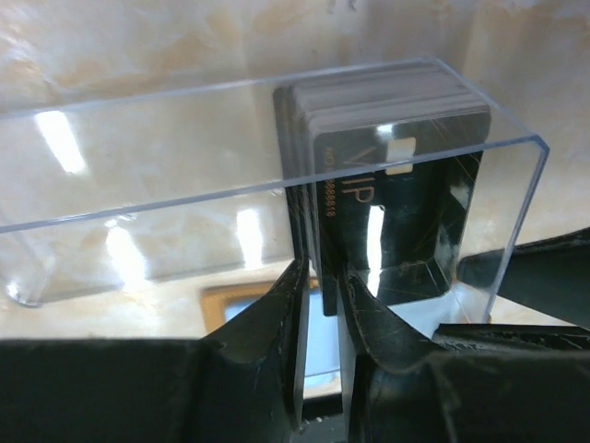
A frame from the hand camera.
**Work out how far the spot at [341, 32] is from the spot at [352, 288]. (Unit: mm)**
84

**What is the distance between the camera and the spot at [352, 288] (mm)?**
114

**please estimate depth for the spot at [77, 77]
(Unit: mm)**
131

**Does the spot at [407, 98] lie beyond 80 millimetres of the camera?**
Yes

